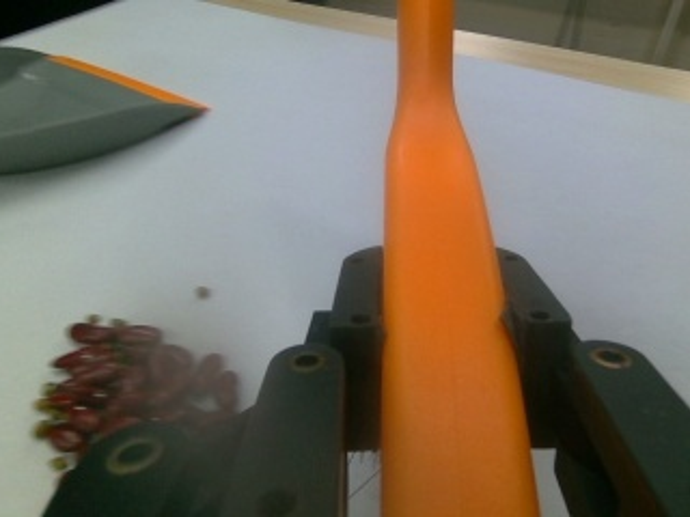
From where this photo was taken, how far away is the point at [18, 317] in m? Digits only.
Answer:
0.200
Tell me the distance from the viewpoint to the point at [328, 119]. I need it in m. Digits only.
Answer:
0.294
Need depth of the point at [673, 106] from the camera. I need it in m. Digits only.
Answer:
0.270
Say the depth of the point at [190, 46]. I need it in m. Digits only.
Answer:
0.406
